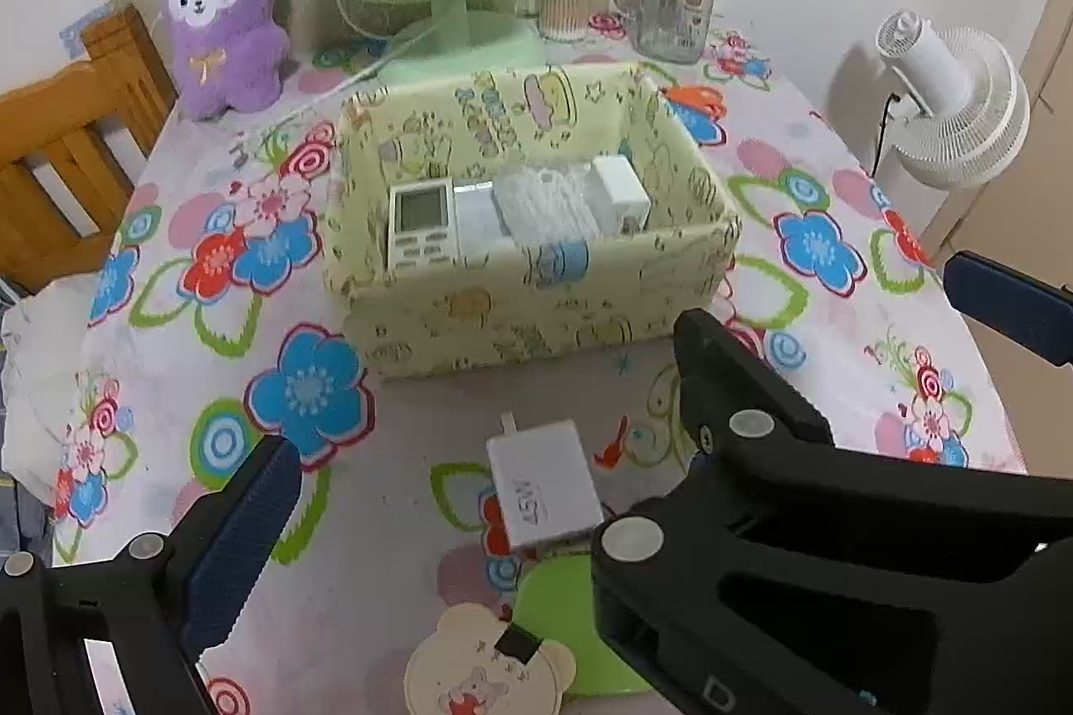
(1) Direction check: does moving the white remote to the purple plush mean going left or right in the image?
Solution: left
(2) The yellow patterned box at pixel (535, 318) doesn't move, so does the cotton swab jar have to travel farther from the camera or closer to the camera to get to it?
Solution: closer
(3) Taking the cotton swab jar as the fixed target, in which direction, right or left, must the purple plush travel within the frame?
Solution: right
